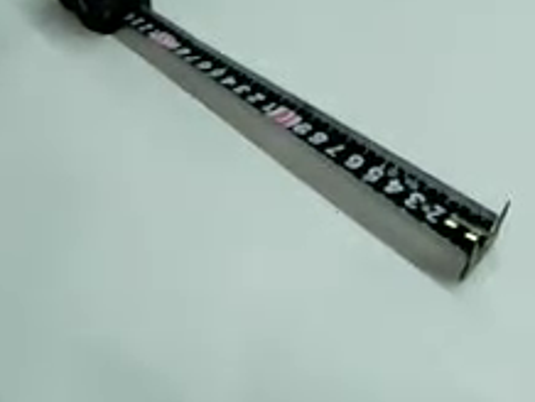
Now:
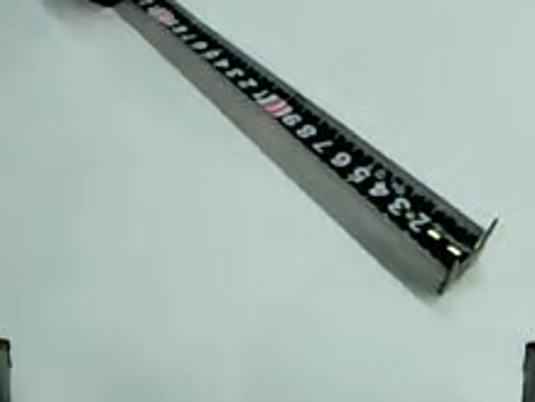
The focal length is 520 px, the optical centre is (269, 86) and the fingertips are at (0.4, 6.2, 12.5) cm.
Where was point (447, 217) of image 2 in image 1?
[461, 206]
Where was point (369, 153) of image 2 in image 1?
[380, 153]
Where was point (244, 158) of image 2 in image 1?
[255, 168]
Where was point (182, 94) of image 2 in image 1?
[190, 112]
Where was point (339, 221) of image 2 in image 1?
[357, 220]
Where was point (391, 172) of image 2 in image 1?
[403, 170]
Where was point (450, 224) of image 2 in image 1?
[465, 212]
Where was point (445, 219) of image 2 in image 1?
[459, 208]
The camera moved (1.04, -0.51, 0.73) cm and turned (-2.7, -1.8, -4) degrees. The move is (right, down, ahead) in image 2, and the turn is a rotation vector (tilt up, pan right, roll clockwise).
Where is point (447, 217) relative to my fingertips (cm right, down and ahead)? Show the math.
Match in image 1: (461, 206)
Lens distortion: large, but it has little effect on this depth
Without the rotation = (461, 206) rotated by (2.7, 1.8, 4) degrees = (470, 195)
Shift in x = 470 - 447 = 23 px
Pixels from centre = 470 - 269 = 201 px
Depth = (focal length * move right - pixels from centre * move ahead) / shift = (520 * 1.04 - 201 * 0.73) / 23 = (540.8 - 146.73) / 23 = 394.07 / 23 = 17.1 cm
Right of the camera ≈ 6.3 cm
Down from the camera ≈ 4.6 cm
From the fingertips = (right, down, depth) - fingertips = (6.3, 4.6, 17.1) - (0.4, 6.2, 12.5) = (5.9, -1.6, 4.6) cm
Would closing now pinch that exact spot? no
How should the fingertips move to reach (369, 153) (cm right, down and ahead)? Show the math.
Match in image 1: (380, 153)
Lens distortion: small
Without the rotation = (380, 153) rotated by (2.7, 1.8, 4) degrees = (392, 137)
Shift in x = 392 - 369 = 23 px
Pixels from centre = 392 - 269 = 123 px
Depth = (focal length * move right - pixels from centre * move ahead) / shift = (520 * 1.04 - 123 * 0.73) / 23 = (540.8 - 89.79) / 23 = 451.01 / 23 = 19.6 cm
Right of the camera = (x - centre x) * depth / focal length = (369 - 269) * 19.6 / 520 = 3.8 cm
Down from the camera = (y - centre y) * depth / focal length = (153 - 86) * 19.6 / 520 = 2.5 cm
From the fingertips = (right, down, depth) - fingertips = (3.8, 2.5, 19.6) - (0.4, 6.2, 12.5) = (3.4, -3.7, 7.1) cm
Would closing now pinch that exact spot? no
